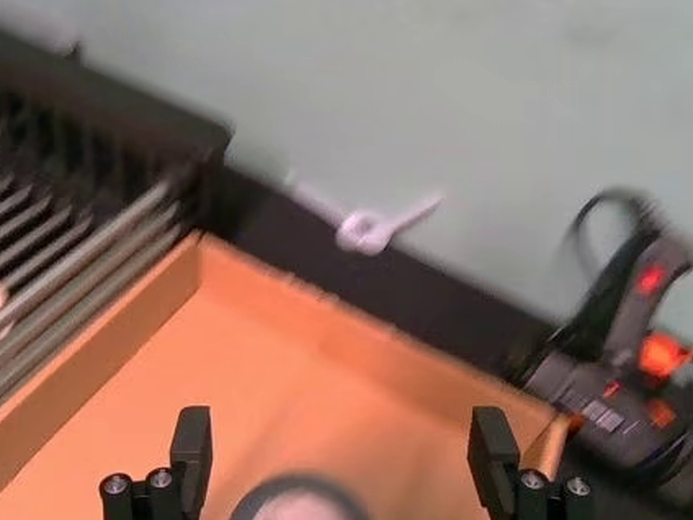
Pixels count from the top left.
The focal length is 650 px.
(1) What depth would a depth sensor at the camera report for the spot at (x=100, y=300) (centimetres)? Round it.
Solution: 29
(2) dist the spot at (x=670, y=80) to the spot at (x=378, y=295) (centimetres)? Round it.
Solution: 18
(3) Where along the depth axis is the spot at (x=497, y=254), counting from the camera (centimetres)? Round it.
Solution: 38
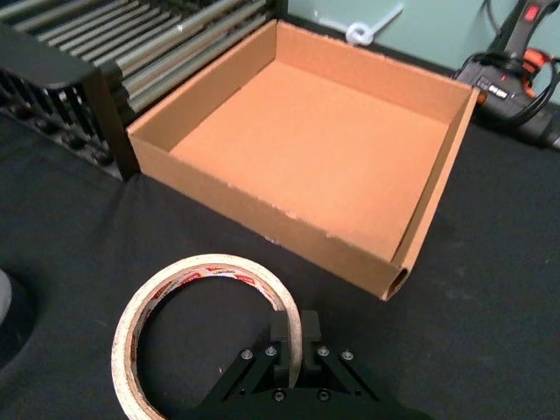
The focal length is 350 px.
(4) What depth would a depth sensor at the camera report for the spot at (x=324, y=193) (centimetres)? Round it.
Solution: 26
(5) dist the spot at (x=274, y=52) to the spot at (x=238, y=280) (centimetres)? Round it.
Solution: 25
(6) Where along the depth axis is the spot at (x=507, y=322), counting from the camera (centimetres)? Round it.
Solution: 20
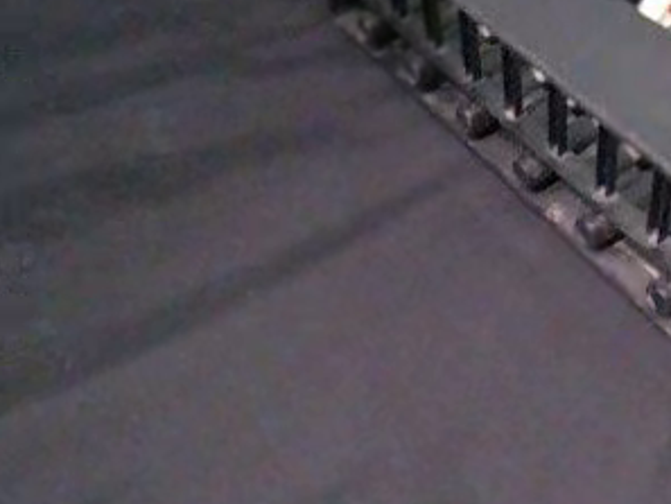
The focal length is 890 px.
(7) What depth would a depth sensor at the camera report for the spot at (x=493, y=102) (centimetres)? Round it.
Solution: 30
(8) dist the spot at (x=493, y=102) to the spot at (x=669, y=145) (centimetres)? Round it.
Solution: 12
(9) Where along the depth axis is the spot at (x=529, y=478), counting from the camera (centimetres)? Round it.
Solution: 23
